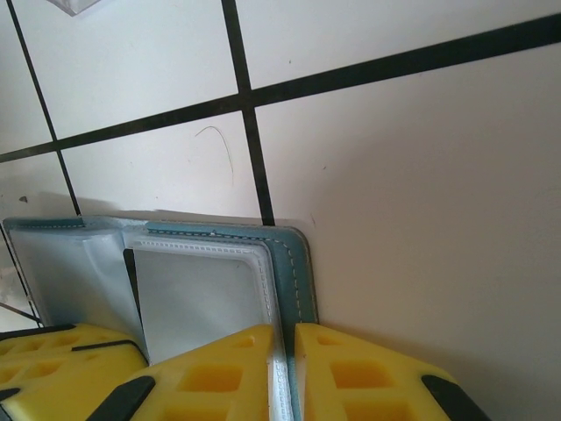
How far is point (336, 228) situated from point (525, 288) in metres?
0.037

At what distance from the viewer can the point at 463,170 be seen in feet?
0.201

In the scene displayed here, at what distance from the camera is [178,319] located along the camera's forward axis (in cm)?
10.8

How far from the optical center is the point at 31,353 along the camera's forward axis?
4.91 inches

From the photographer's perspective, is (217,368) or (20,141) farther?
(20,141)

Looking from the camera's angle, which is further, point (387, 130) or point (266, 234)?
point (266, 234)

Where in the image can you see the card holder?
(293, 262)

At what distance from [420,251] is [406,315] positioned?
0.052 feet

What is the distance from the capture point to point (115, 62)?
10.3 cm

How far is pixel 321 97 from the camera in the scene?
7.2cm

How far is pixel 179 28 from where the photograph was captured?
0.283 ft

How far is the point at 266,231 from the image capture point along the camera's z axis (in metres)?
0.087

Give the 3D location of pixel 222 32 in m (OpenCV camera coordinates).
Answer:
(-0.013, -0.042, 0.080)

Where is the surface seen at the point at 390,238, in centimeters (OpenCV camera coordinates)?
(2.3, 0.5, 7.3)

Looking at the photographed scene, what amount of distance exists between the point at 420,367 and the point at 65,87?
0.457 ft

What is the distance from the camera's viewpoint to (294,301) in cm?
8.8

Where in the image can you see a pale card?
[196,303]

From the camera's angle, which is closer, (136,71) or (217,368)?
(217,368)
